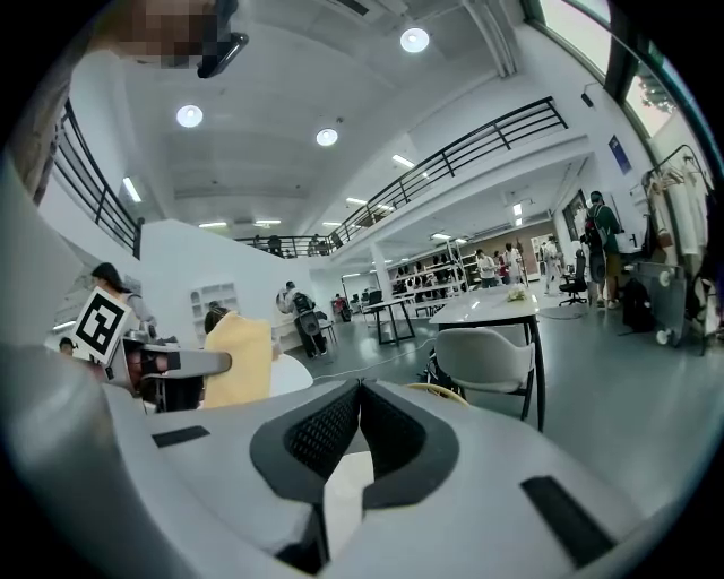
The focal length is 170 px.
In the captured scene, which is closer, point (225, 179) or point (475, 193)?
point (475, 193)

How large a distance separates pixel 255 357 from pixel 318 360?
287.9 cm

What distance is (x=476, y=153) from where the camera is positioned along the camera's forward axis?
2.465 meters

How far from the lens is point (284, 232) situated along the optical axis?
789.5cm

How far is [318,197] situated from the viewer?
6046 mm

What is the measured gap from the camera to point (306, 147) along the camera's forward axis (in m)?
3.853

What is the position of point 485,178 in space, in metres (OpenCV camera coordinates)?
(2.075, -2.002, 2.259)

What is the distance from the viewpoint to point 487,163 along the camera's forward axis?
210.9cm

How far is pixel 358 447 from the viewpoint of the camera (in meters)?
0.966

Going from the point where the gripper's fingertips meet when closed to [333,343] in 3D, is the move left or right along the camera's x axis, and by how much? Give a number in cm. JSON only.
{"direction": "left", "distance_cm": 70.6}

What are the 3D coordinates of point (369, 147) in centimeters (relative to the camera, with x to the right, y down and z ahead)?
(12.9, -430.8, 413.8)

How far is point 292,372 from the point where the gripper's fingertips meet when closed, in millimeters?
692

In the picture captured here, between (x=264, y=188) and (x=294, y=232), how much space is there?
325.0 cm

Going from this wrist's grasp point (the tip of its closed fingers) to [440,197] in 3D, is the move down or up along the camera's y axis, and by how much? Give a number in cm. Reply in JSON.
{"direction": "up", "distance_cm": 193.1}

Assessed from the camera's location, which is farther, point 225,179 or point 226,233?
point 226,233

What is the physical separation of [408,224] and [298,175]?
4.171 meters

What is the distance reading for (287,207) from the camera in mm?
6259

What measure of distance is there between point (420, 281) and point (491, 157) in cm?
315.2

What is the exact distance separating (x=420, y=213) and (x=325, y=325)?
10.732 feet

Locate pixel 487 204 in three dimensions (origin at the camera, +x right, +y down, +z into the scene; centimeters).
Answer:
(296.8, -220.3, 338.8)

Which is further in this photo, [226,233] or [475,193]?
[226,233]

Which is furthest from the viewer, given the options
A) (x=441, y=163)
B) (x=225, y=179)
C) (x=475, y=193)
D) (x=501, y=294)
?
(x=225, y=179)

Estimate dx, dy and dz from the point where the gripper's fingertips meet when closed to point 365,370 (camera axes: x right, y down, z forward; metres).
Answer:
(0.020, 0.903, 1.959)

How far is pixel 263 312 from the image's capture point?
3309mm

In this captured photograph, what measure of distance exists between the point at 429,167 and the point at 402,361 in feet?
12.577

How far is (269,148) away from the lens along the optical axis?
11.611 feet

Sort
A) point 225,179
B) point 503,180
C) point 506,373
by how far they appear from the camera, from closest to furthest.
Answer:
point 506,373, point 503,180, point 225,179
